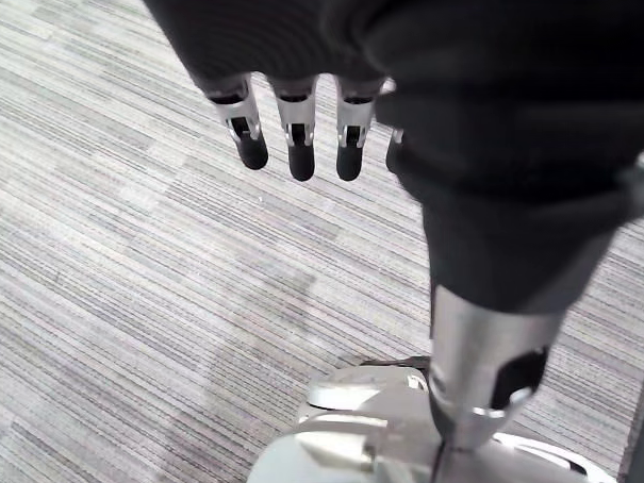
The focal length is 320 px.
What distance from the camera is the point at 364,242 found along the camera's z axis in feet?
1.965

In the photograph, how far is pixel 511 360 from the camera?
0.083 meters

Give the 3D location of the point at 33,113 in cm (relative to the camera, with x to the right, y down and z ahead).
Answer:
(-59.7, -26.5, 70.9)

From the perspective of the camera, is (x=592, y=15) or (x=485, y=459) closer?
(x=592, y=15)

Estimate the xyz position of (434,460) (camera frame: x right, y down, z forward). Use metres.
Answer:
(0.049, 0.094, 0.135)

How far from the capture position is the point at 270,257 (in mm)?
598

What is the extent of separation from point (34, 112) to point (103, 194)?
0.260 m

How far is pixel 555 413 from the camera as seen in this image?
49.1 cm

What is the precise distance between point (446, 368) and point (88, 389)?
65.3cm

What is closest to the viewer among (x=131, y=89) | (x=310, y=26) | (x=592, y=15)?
(x=592, y=15)

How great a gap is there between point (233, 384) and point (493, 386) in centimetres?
52.7

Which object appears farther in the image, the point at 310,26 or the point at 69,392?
the point at 69,392

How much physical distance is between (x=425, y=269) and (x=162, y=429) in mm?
511

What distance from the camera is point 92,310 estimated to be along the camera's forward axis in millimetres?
587

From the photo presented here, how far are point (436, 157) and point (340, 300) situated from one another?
518 mm

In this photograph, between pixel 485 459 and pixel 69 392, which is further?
pixel 69 392

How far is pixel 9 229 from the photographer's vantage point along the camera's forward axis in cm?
63.7

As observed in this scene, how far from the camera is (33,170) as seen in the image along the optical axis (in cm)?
67.0

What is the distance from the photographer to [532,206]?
0.059 metres

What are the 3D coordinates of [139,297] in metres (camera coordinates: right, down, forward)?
(-0.321, 0.100, 0.590)

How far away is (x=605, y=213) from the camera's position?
5.8 centimetres

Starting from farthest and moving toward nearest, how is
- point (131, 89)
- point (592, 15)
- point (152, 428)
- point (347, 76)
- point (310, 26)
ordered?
point (131, 89)
point (152, 428)
point (347, 76)
point (310, 26)
point (592, 15)

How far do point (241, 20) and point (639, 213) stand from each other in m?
0.090
